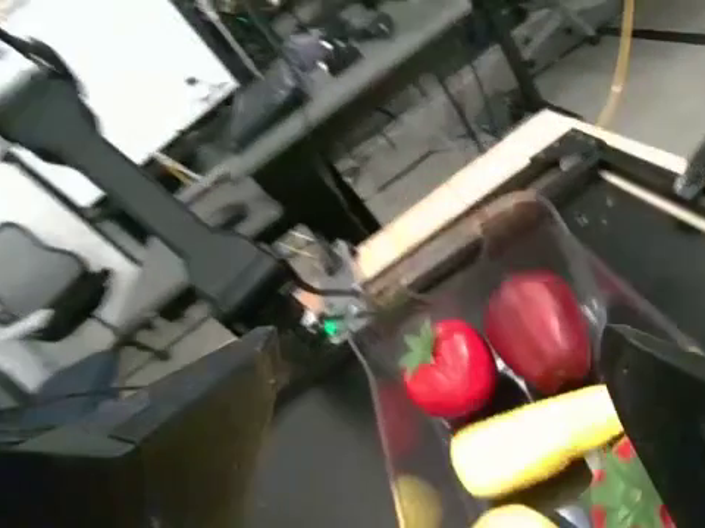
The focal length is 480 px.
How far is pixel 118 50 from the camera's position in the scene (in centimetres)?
276.2

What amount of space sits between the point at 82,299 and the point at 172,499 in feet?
10.832

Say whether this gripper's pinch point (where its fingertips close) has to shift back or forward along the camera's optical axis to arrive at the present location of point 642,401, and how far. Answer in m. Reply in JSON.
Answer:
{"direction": "back", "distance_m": 0.022}

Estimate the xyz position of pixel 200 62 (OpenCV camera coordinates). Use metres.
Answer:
(-0.866, -1.162, 2.834)

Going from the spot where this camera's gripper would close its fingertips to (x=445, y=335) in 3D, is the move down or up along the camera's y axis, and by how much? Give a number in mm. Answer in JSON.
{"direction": "down", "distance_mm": 34}

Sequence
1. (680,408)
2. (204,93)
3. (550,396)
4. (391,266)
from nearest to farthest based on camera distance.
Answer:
(680,408)
(550,396)
(391,266)
(204,93)

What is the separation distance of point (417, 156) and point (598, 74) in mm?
1051

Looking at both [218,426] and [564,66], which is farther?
[564,66]

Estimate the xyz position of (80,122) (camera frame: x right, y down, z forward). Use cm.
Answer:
(-25.2, -13.2, 46.9)

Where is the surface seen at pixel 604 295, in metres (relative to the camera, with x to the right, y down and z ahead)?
(0.198, 0.025, 0.356)

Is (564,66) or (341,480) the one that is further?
(564,66)

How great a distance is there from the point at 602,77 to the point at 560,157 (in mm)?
2180

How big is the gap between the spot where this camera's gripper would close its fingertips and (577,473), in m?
0.228

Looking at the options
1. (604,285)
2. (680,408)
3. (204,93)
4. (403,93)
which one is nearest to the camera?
(680,408)

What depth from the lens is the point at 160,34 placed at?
107.73 inches

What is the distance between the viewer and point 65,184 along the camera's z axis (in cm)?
294.5

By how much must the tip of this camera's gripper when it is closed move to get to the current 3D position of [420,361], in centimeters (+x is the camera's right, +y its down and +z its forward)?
(2.9, 5.4, 24.3)

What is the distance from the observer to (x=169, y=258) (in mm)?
1045

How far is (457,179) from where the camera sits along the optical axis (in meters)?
0.635

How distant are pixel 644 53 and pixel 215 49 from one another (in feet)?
7.575

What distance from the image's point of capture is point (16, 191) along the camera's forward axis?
2950 mm

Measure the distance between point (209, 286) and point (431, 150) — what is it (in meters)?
2.481

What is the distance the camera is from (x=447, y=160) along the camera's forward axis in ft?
8.307

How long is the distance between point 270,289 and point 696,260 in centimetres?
36.3

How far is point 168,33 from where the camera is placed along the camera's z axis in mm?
2741

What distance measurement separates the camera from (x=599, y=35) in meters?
2.558

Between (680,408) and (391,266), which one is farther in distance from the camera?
(391,266)
